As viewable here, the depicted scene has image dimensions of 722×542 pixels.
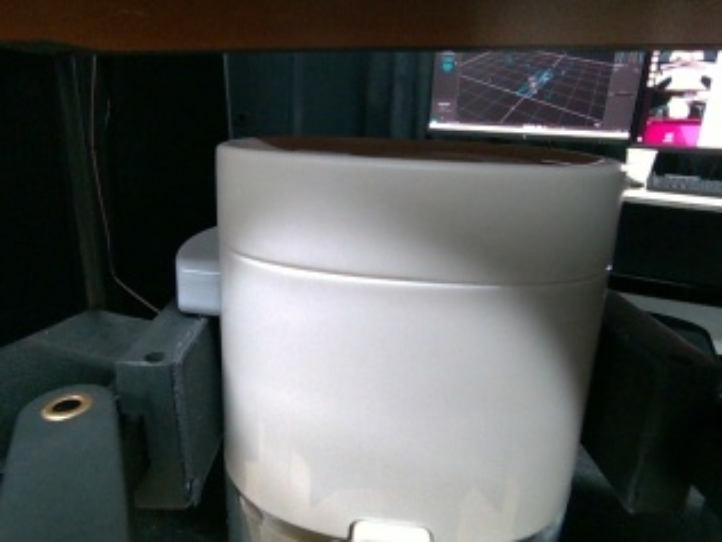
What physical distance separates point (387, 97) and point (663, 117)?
818 millimetres

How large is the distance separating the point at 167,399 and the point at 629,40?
25.0cm

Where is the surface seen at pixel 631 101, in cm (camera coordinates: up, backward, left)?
(46.5, -137.3, -74.3)

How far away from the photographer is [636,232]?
0.888 metres

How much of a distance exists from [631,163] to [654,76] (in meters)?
0.235

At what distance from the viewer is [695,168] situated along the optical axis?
135.7 centimetres

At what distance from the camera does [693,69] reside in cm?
128.1

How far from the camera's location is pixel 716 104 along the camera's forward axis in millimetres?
1275

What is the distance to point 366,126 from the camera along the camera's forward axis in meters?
1.718

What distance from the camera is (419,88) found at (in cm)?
159.9

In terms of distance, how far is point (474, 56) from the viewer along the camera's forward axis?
142.2 centimetres

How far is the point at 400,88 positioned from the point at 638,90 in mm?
696

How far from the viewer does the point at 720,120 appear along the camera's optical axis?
1279 millimetres

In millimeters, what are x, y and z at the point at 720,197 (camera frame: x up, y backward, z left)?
(163, -1118, -801)

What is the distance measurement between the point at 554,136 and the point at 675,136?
0.301 metres

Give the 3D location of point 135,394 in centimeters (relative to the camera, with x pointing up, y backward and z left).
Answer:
(-1.7, -6.9, 3.2)

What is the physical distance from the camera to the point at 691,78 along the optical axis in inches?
50.65
